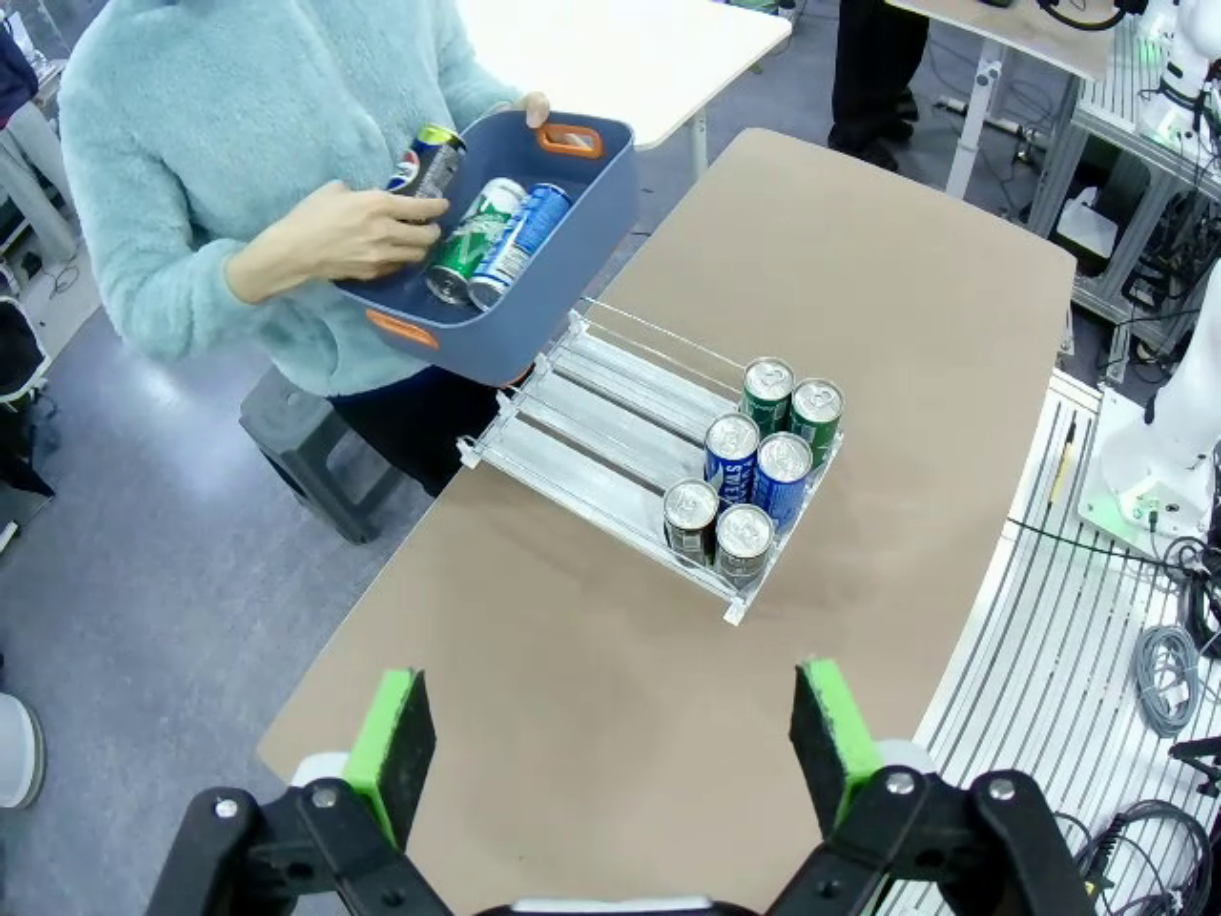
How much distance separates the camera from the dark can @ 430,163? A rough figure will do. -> The dark can @ 430,163 sits 63 cm from the camera.
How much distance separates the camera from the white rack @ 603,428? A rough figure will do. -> The white rack @ 603,428 sits 81 cm from the camera.
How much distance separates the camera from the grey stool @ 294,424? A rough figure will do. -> The grey stool @ 294,424 sits 148 cm from the camera.
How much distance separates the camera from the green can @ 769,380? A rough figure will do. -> The green can @ 769,380 sits 66 cm from the camera.
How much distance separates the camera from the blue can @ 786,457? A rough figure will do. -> The blue can @ 786,457 sits 62 cm from the camera.
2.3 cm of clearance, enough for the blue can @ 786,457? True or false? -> false
